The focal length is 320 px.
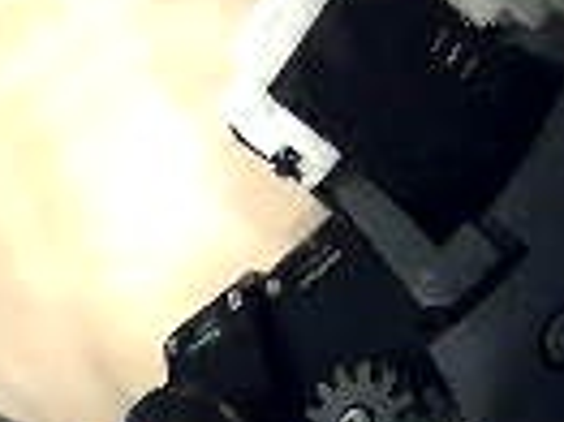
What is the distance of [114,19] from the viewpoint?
115 mm

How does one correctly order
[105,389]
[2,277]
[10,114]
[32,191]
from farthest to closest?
[105,389]
[2,277]
[32,191]
[10,114]

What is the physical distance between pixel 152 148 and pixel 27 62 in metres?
0.09

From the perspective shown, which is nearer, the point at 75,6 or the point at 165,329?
the point at 75,6

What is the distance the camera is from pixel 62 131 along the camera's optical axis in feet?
0.47

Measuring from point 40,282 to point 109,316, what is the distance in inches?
2.35

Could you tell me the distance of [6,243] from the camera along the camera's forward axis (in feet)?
0.61

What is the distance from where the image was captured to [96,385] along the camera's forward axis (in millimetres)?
241

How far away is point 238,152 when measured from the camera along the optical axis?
5.54 inches

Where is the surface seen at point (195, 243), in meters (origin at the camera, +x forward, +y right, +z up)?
(0.163, -0.041, -0.017)

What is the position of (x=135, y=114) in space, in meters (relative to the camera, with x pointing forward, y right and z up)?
(0.136, -0.066, 0.043)

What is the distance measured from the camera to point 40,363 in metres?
0.25

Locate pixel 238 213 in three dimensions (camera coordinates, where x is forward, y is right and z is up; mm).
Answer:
(153, -19, -1)

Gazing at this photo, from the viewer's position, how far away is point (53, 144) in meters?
0.15

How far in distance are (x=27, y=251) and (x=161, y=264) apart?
108 mm

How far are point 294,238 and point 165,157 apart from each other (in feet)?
0.23

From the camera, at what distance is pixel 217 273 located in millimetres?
170

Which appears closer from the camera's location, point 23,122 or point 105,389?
point 23,122

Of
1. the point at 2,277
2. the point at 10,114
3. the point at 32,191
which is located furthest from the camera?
the point at 2,277

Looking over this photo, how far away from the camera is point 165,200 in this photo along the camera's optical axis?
0.15 m

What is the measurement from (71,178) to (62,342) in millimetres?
154

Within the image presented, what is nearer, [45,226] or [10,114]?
[10,114]

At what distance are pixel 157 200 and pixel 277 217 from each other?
5.8cm
